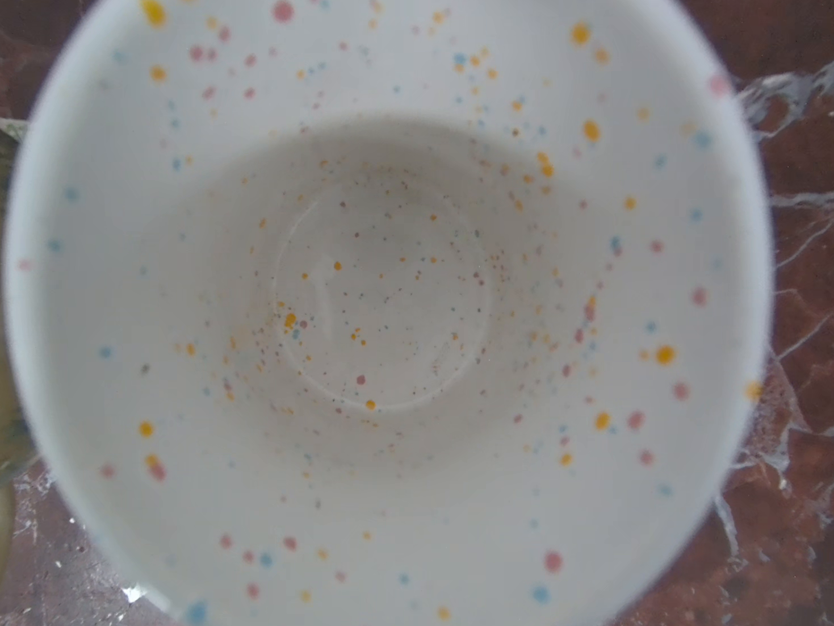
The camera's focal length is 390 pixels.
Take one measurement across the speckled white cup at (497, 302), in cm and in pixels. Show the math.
Actual size ≈ 8.8 cm
Opposite edges: (7, 302), (768, 302)
Apparent size = 768 - 7 = 761 px
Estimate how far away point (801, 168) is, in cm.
15.2
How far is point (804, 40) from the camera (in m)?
0.147
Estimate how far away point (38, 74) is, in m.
0.141
